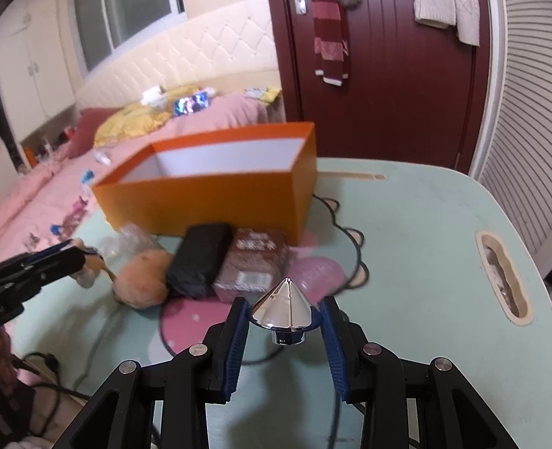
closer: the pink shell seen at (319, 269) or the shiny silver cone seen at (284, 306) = the shiny silver cone
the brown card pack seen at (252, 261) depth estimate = 16 cm
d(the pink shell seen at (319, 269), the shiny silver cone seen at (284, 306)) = 6 cm
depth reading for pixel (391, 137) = 83 cm
